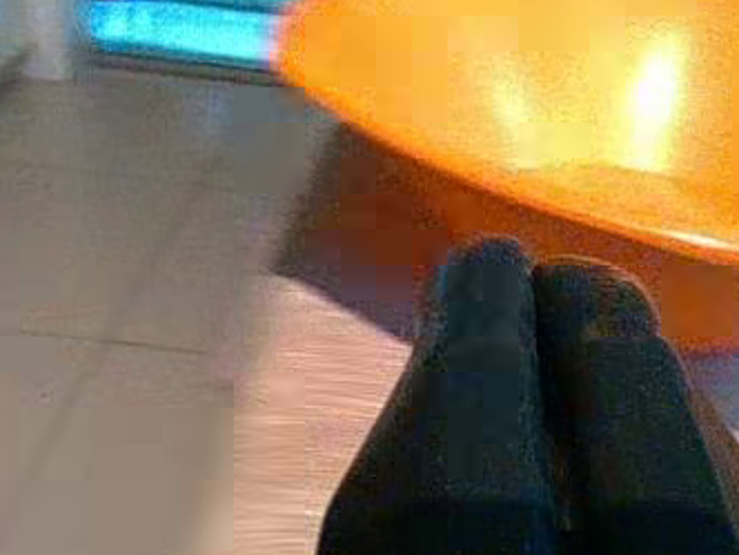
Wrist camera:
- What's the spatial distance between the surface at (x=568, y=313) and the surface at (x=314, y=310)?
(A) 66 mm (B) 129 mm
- (B)
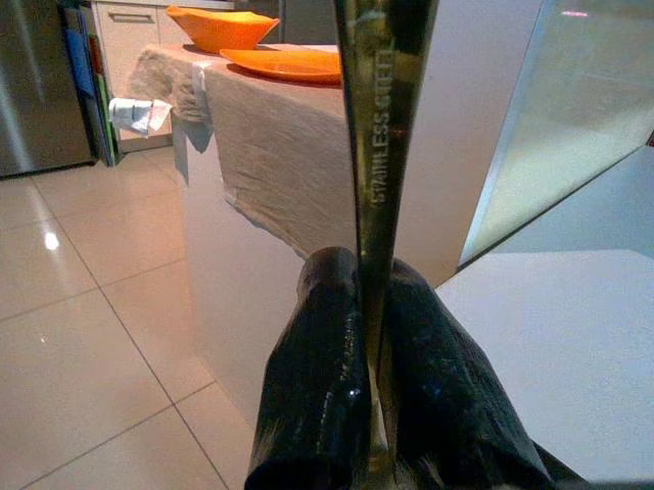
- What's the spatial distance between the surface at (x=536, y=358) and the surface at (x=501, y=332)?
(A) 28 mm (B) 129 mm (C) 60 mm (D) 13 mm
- (A)
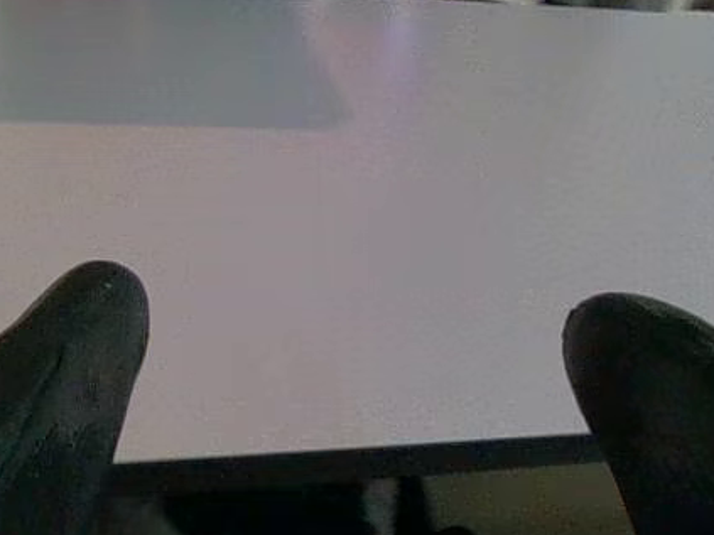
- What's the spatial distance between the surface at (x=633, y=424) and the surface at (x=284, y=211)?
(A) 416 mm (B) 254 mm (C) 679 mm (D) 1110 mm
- (B)
